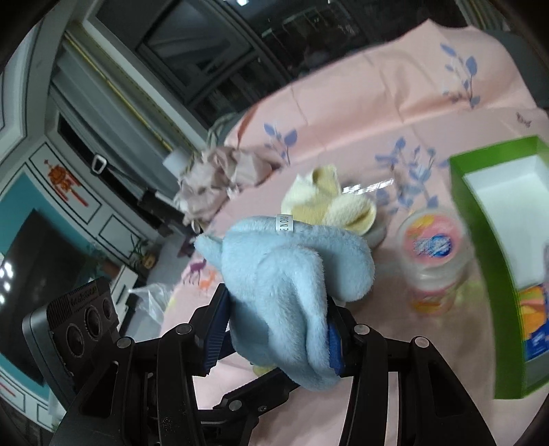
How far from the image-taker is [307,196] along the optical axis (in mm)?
282

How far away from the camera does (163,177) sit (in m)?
1.40

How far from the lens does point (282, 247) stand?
90 mm

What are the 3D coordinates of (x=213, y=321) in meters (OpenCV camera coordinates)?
(-0.025, 0.037, 0.082)

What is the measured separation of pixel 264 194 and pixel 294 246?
18.14 inches

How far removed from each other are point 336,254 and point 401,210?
9.37 inches

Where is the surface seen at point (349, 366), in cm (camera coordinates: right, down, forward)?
(2.8, 4.8, 6.2)

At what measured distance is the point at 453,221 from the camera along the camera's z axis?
112mm

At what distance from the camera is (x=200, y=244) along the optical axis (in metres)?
0.11

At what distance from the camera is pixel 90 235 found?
1563mm

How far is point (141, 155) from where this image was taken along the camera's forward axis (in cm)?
126.1

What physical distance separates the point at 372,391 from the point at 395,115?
1.857ft

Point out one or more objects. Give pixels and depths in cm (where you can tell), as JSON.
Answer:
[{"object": "colourful packet", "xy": [535, 319]}, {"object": "green box", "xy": [487, 240]}, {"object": "cream knitted cloth", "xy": [329, 202], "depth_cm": 25.3}, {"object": "pink-lidded plastic jar", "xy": [432, 254], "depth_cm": 11.2}, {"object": "light blue plush toy", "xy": [292, 271], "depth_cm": 8.6}]

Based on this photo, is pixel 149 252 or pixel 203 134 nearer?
pixel 203 134

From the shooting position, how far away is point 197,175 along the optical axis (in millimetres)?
623

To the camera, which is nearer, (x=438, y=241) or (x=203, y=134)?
(x=438, y=241)

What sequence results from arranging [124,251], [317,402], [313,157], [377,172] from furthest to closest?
[124,251]
[313,157]
[377,172]
[317,402]

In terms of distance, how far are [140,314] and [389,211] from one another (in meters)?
1.95
